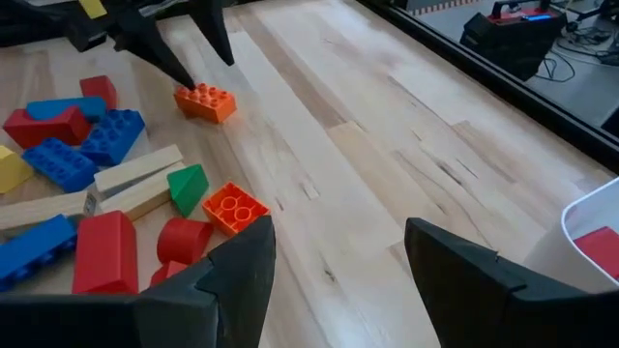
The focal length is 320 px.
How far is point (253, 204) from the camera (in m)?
0.257
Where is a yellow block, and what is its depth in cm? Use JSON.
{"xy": [15, 170], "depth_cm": 28.7}
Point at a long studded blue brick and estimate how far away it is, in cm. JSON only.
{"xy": [31, 250], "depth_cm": 21.8}
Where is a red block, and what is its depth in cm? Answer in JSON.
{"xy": [106, 256], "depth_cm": 21.4}
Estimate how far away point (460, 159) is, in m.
0.319
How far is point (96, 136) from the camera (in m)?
0.306
